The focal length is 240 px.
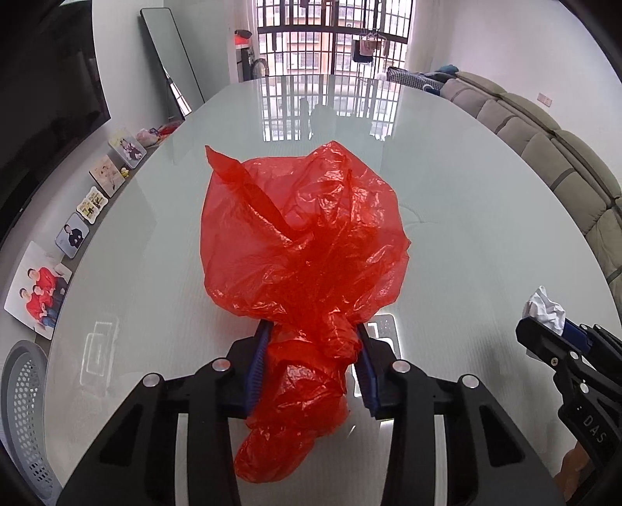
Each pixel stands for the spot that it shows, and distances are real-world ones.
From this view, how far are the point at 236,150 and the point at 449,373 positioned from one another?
348 mm

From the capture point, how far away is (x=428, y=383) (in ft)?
0.200

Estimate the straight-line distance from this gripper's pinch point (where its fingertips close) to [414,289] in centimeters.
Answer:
8.9

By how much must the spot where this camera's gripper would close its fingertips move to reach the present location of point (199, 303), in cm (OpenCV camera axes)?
(-8.1, -0.4, 2.9)

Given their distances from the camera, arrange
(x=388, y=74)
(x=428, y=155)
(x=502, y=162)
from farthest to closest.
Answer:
1. (x=388, y=74)
2. (x=502, y=162)
3. (x=428, y=155)

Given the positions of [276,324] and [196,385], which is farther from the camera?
[276,324]

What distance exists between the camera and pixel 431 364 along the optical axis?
0.435 feet

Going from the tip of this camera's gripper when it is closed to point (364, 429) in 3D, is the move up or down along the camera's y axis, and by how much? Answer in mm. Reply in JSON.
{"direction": "down", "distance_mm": 63}

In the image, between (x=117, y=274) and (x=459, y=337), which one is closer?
(x=459, y=337)

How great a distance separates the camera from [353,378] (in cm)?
12.7

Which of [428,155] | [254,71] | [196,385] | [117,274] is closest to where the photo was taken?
[196,385]

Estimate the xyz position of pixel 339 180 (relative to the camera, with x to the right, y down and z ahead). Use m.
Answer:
(0.011, -0.030, 0.084)

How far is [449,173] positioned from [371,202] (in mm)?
274

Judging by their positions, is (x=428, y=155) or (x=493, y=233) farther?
(x=428, y=155)

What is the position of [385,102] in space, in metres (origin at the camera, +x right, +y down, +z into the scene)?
(0.188, -0.395, 0.481)

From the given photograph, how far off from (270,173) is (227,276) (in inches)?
1.74

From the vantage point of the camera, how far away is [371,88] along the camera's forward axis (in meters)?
0.589

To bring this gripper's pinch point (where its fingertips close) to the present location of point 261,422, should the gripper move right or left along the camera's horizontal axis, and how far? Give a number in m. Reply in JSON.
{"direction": "left", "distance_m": 0.017}

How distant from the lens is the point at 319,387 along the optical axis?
0.074m

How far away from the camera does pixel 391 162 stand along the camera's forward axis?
0.281 metres

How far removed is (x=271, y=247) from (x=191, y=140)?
0.377 meters

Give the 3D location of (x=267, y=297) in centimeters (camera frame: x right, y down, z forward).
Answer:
(-1.6, 1.3, 8.6)

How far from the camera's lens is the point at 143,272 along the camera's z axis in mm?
174

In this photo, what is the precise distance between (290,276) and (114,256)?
0.726 feet

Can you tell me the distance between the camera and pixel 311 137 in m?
0.319

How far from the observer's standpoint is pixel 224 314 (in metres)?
0.155

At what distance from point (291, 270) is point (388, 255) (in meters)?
0.039
